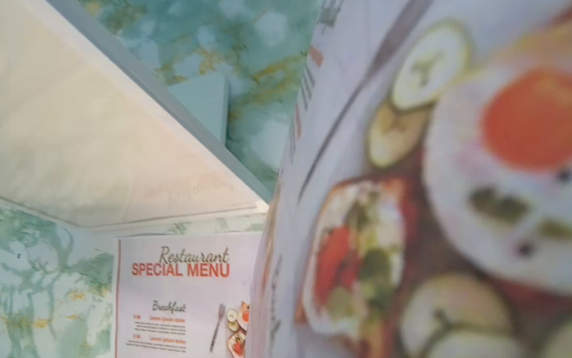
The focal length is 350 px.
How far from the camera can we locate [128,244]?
0.326m

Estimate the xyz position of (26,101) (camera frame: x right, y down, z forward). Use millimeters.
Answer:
(-124, -35, 157)

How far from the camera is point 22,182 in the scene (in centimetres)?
24.0

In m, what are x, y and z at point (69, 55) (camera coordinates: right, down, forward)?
(-0.085, -0.045, 0.132)

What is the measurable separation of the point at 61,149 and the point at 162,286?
0.510ft

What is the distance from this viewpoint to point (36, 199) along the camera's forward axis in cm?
27.1

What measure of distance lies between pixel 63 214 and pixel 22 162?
0.340 ft

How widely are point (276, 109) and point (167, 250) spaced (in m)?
0.153

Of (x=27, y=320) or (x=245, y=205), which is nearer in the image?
(x=245, y=205)

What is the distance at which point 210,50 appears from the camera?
330 millimetres

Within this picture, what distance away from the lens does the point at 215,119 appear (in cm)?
30.8

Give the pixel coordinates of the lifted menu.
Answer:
[481, 242]

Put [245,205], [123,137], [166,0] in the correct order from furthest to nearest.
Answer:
[166,0] → [245,205] → [123,137]

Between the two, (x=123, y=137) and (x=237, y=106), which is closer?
(x=123, y=137)

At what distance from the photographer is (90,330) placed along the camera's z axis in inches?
12.76

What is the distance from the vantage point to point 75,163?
0.209 metres

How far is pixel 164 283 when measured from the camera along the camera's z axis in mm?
302

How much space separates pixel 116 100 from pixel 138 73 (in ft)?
0.057
